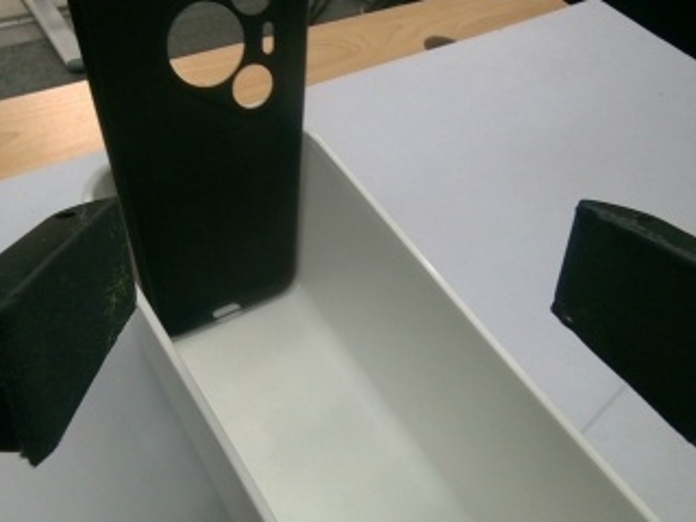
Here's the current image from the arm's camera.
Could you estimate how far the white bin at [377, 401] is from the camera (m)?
Relative to the camera, the white bin at [377, 401] sits at a depth of 0.234 meters.
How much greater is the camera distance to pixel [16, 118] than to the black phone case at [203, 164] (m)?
From the viewpoint, pixel [16, 118] is farther than the black phone case at [203, 164] by approximately 0.138 meters.
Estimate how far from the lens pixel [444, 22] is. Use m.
From the lens, pixel [444, 22] is about 0.533 meters away.
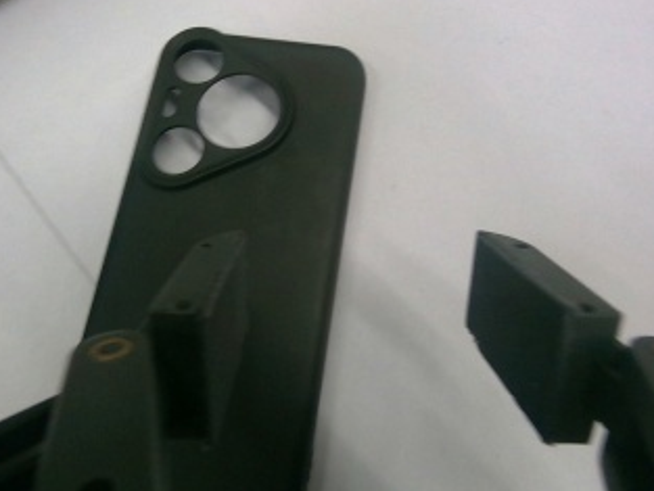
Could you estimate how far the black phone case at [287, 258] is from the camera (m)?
Relative to the camera, the black phone case at [287, 258] sits at a depth of 0.150 meters.
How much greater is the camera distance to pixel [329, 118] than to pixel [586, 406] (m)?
From the viewpoint, pixel [329, 118] is farther than pixel [586, 406] by approximately 0.089 meters.
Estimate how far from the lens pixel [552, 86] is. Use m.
From the lens, pixel [552, 86] is about 0.172 meters away.
